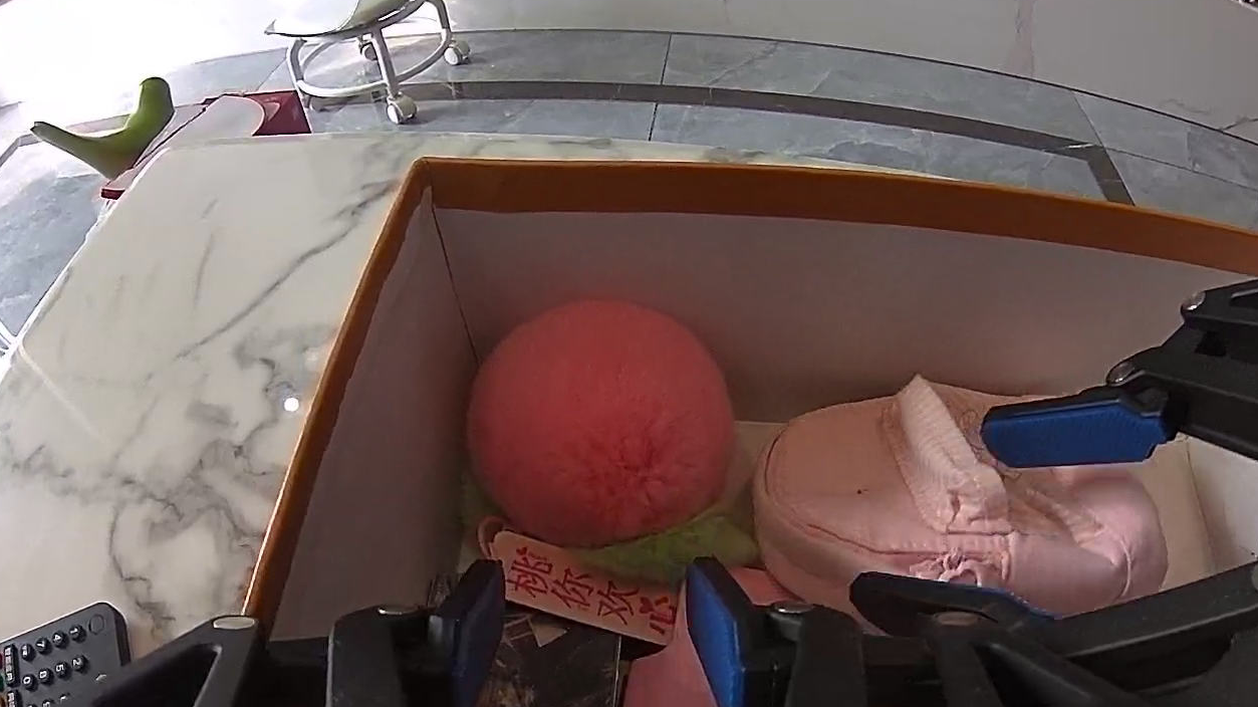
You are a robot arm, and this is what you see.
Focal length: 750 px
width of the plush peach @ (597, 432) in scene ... 0.08 m
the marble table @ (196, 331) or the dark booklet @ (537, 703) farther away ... The marble table
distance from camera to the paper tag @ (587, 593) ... 0.20 m
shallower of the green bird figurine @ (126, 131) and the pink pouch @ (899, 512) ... The pink pouch
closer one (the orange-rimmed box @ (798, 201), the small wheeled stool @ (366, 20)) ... The orange-rimmed box
